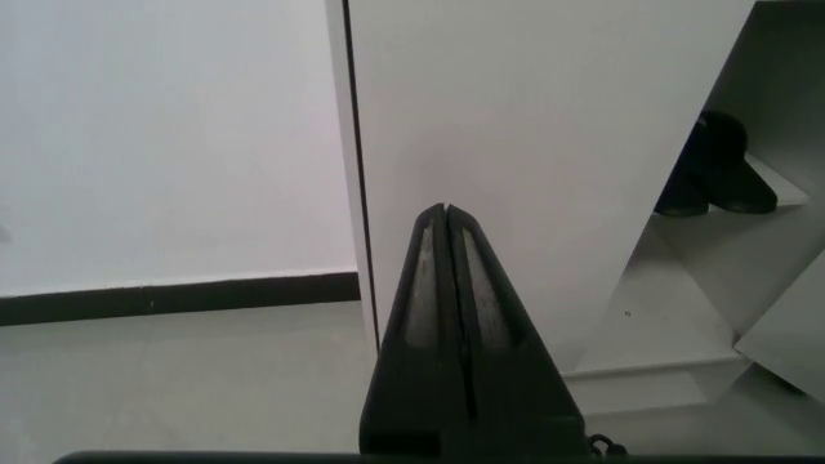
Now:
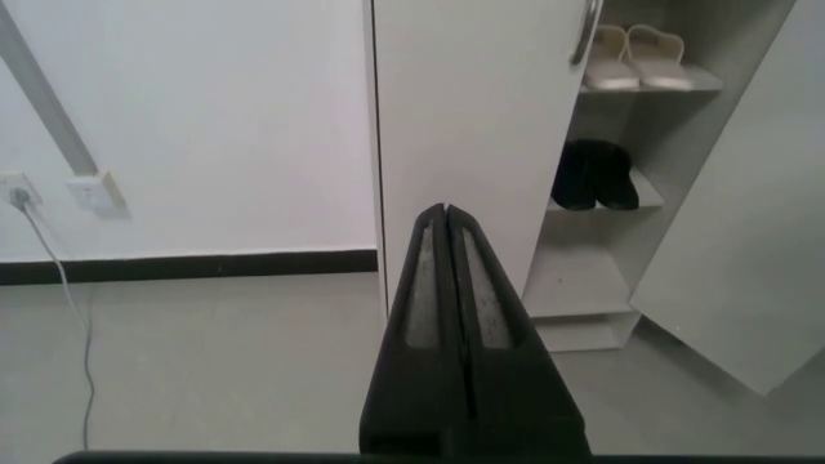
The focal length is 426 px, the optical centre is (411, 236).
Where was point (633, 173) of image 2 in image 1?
[748, 156]
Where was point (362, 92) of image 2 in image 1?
[329, 39]
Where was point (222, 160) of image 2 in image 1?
[126, 152]
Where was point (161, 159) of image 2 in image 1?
[32, 152]
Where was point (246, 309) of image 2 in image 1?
[183, 362]
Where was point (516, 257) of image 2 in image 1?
[583, 296]
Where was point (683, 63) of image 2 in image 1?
out of view
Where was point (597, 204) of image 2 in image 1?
[710, 206]
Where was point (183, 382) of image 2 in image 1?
out of view
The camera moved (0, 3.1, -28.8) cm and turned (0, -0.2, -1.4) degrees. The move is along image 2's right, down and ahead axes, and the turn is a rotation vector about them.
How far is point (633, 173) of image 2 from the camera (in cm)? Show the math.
Same point in image 1: (748, 156)
Lens distortion: small
With the camera's turn undone = (748, 156) rotated by (0, 0.2, 1.4) degrees = (752, 164)
Shift in x = 752 - 633 = 119 px
Pixels from centre = 752 - 411 = 341 px
Depth = (focal length * move right - pixels from centre * move ahead) / shift = (426 * 0 - 341 * (-28.8)) / 119 = (0 - (-9820.8)) / 119 = 9820.8 / 119 = 82.5 cm
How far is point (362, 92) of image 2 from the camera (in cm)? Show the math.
Same point in image 1: (329, 39)
Lens distortion: small
With the camera's turn undone = (329, 39) rotated by (0, 0.2, 1.4) degrees = (335, 37)
Shift in y = 37 - 92 = -55 px
Pixels from centre = 37 - 236 = -199 px
Depth = (focal length * move down - pixels from centre * move ahead) / shift = (426 * 3.1 - (-199) * (-28.8)) / (-55) = (1320.6 - 5731.2) / (-55) = -4410.6 / (-55) = 80.2 cm
